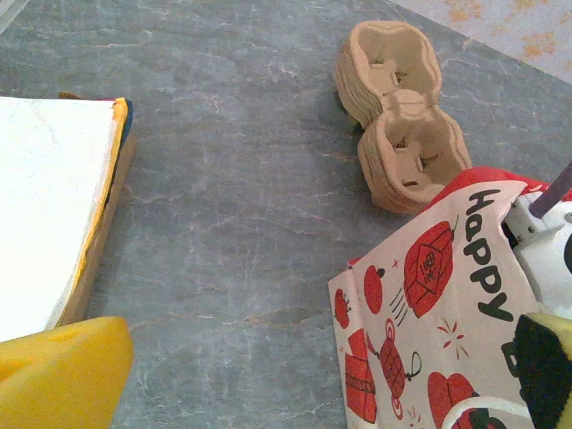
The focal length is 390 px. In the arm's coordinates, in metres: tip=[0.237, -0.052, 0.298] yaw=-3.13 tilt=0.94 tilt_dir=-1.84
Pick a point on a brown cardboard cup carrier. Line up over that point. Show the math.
Brown cardboard cup carrier: pixel (400, 114)
Spot straight below the gripper: (207, 362)
Gap right in the image ≈ 0.162 m
Gap up in the image ≈ 0.235 m
Image right, in the arm's axes = (cos(yaw), sin(yaw)) = (cos(-3.13), sin(-3.13)) = (-1.000, -0.012)
Image up, in the arm's axes = (-sin(yaw), cos(yaw)) = (0.012, -1.000)
Move = gap right × image right + gap up × image up = 0.162 × (-1.000, -0.012) + 0.235 × (0.012, -1.000) = (-0.159, -0.237) m
Goal = tip + move = (0.237, -0.052) + (-0.159, -0.237) = (0.078, -0.289) m
Distance to move = √((-0.159)² + (-0.237)²) = 0.285 m
Already lined up (within 0.02 m)? 0.285 ≥ 0.02, so no
